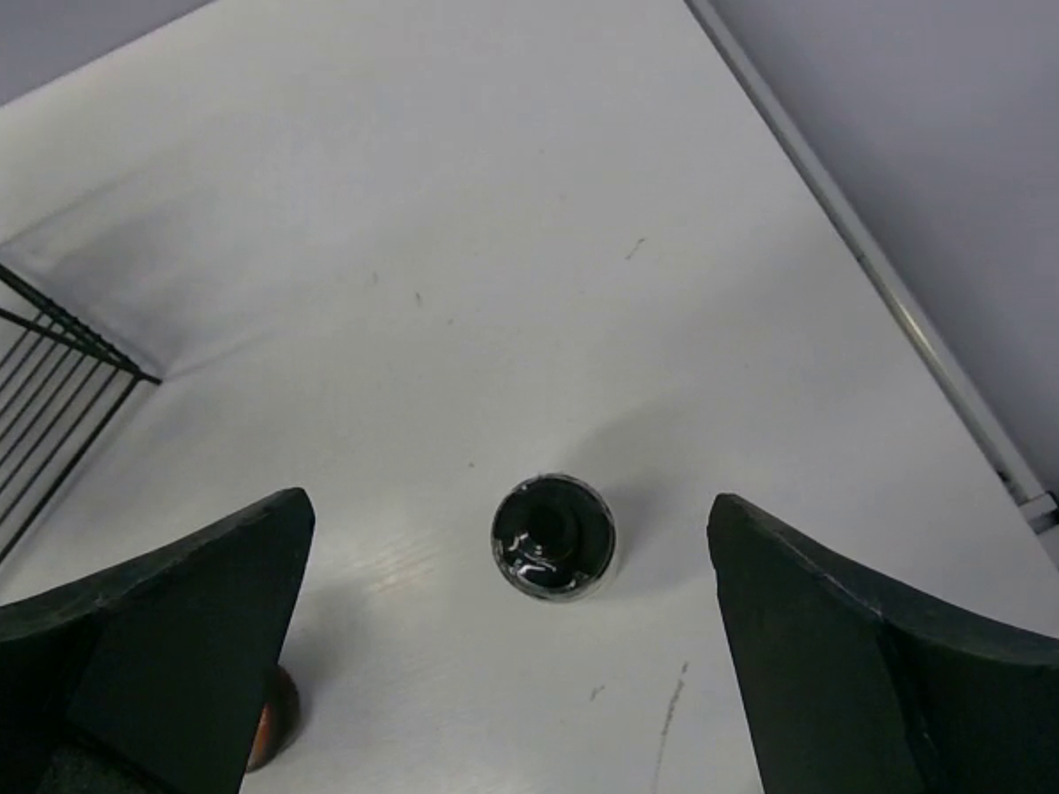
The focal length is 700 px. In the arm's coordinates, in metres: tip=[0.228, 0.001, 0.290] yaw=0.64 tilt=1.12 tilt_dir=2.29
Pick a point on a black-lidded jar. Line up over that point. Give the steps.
Black-lidded jar: pixel (555, 527)
Going straight down, the gripper lands at: (579, 553)
Error right in the image ≈ -0.012 m
Error up in the image ≈ 0.011 m
Image right, in the arm's axes = (cos(yaw), sin(yaw)) = (cos(0.64), sin(0.64)) = (0.802, 0.597)
Image up, in the arm's axes = (-sin(yaw), cos(yaw)) = (-0.597, 0.802)
Move = error right × image right + error up × image up = -0.012 × (0.802, 0.597) + 0.011 × (-0.597, 0.802) = (-0.016, 0.002) m
New position = tip + move = (0.228, 0.001) + (-0.016, 0.002) = (0.212, 0.003) m
Distance to move = √((-0.016)² + 0.002²) = 0.016 m
Lined up already (within 0.02 m)? 0.016 < 0.02, so yes
